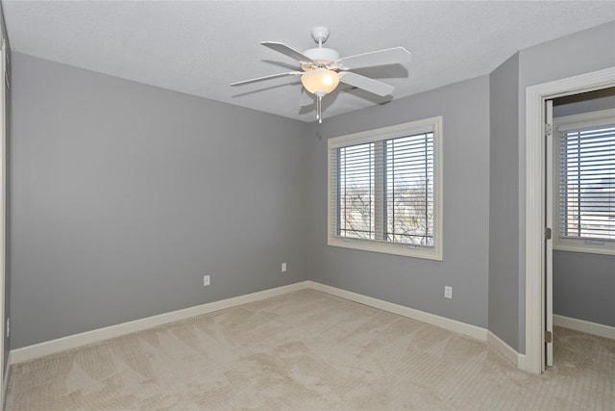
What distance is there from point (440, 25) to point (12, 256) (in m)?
3.72

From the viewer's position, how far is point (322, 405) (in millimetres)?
2148

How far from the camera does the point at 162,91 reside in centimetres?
352

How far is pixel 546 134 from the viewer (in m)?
2.56

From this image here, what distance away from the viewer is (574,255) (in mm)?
3357

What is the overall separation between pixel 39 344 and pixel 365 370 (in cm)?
273

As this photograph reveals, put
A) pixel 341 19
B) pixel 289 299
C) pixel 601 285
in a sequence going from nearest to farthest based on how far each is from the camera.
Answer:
pixel 341 19, pixel 601 285, pixel 289 299

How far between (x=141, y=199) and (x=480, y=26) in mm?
3320

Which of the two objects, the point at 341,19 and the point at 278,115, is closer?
the point at 341,19

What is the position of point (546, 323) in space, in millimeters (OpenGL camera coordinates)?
(1874, -928, -2584)

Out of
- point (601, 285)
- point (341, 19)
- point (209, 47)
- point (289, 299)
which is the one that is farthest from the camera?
point (289, 299)

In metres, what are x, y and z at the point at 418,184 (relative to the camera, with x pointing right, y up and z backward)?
(1.25, 0.24, -3.70)

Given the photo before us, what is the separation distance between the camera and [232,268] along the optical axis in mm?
4109

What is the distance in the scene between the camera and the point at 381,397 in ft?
7.35

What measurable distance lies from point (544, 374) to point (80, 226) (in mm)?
4046

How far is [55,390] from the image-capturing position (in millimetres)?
2297

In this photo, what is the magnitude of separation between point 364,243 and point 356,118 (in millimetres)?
1617

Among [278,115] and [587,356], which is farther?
[278,115]

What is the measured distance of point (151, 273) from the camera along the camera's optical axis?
11.3 ft

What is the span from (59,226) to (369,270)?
328 centimetres

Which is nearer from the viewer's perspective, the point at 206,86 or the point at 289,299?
the point at 206,86

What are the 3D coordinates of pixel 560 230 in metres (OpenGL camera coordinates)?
(2.65, -0.26, -3.45)

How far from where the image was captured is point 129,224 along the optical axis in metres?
3.30
